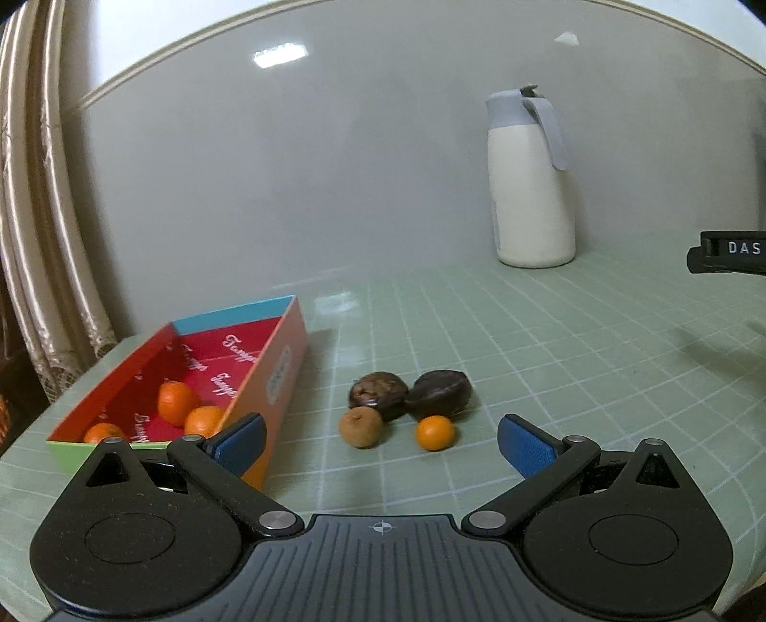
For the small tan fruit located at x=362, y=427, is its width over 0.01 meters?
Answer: yes
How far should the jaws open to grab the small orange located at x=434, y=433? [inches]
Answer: 1.0 inches
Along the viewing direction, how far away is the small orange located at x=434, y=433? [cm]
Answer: 19.6 centimeters
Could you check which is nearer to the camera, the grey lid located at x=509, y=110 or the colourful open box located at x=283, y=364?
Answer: the colourful open box
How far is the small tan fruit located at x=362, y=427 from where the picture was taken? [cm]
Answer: 20.8 centimeters
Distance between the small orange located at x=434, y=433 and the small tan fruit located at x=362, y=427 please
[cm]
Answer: 4.4 centimeters
